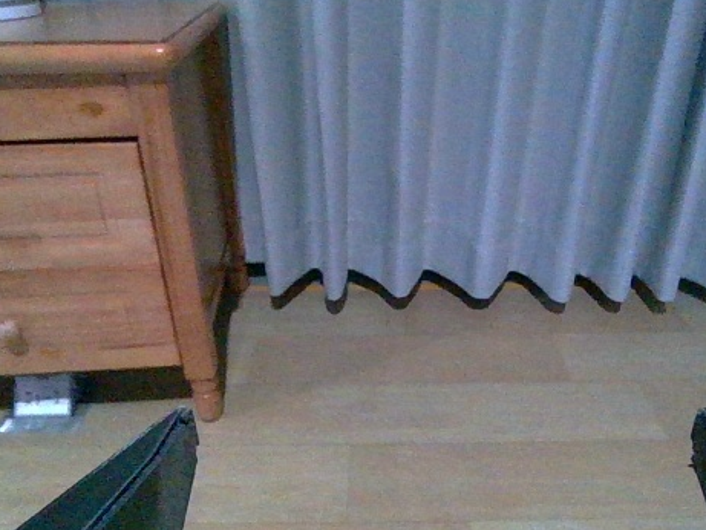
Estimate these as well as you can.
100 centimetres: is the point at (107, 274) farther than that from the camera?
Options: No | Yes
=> No
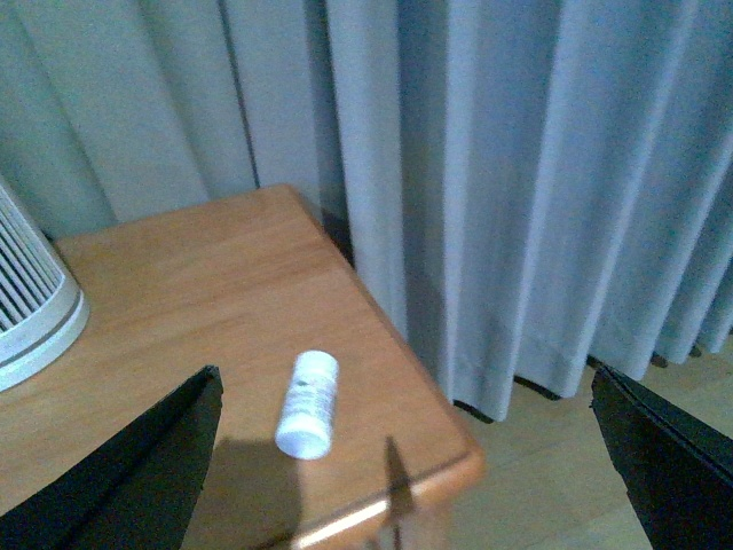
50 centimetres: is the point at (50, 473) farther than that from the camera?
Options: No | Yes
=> No
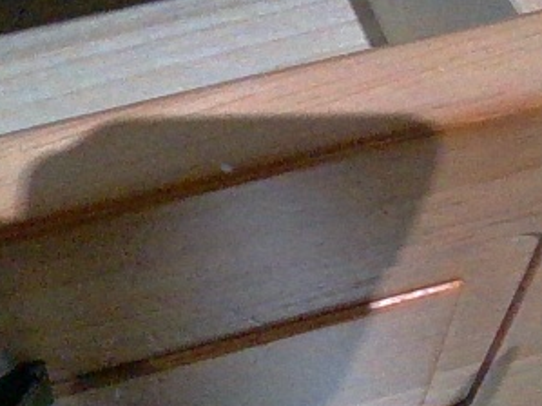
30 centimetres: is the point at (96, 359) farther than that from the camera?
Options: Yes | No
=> No
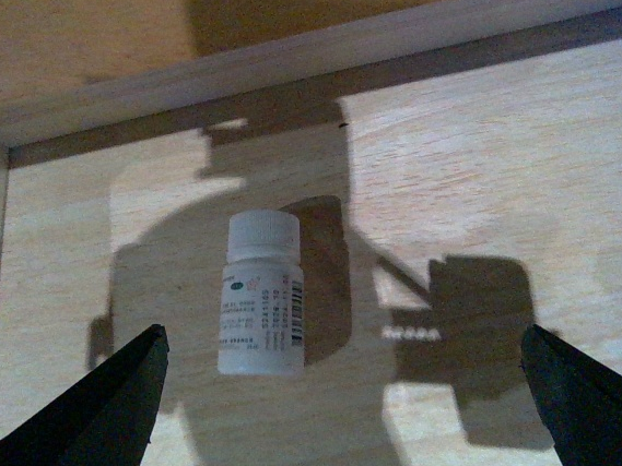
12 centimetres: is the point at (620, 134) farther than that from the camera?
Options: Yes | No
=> Yes
